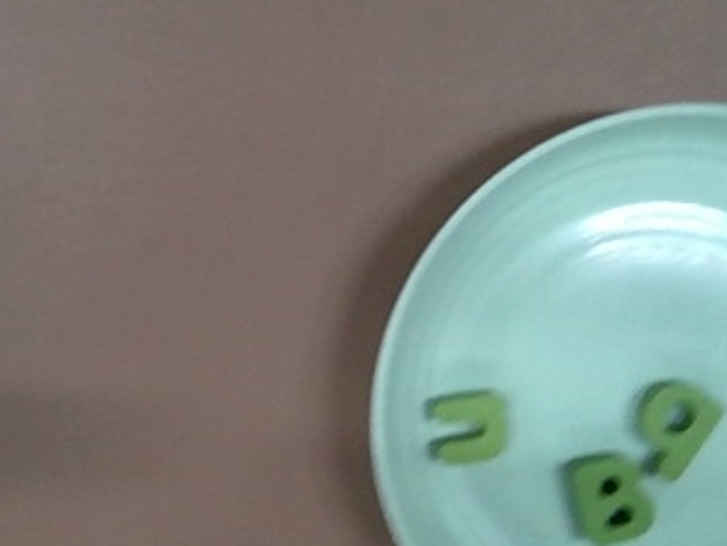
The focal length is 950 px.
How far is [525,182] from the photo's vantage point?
30.6 centimetres

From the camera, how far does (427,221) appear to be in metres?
0.328

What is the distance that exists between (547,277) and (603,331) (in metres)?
0.028

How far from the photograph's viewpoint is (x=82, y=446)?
0.324m

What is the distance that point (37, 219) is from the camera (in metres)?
0.314

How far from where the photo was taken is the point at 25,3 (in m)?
0.306

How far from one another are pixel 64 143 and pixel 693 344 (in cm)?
22.5

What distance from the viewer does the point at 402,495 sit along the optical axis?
0.313m

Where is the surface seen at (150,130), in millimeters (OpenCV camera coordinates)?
(-72, -48, 315)

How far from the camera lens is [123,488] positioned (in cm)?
32.7

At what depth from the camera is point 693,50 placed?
0.330 metres

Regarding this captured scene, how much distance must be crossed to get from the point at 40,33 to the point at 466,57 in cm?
14.2

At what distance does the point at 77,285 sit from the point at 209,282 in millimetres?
45

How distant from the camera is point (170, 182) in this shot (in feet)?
1.041

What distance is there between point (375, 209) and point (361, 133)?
2.6cm

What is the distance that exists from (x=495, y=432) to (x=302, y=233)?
0.094 meters

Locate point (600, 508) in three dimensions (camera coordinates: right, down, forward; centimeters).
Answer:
(8.1, 8.1, 33.0)

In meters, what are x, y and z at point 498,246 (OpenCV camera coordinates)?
(0.044, -0.009, 0.319)
